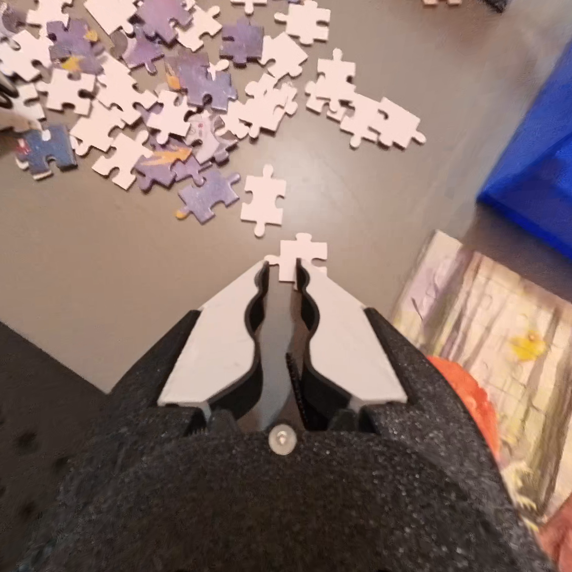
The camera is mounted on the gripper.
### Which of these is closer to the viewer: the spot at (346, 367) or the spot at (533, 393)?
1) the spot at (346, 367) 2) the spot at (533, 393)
1)

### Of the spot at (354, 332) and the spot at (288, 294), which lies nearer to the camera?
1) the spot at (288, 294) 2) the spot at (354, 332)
2)

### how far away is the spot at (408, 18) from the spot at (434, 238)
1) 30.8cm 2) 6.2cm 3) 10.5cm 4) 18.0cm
4)

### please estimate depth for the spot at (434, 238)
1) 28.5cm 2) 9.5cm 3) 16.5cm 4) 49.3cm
3)

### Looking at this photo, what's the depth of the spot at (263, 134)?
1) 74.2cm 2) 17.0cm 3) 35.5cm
2)

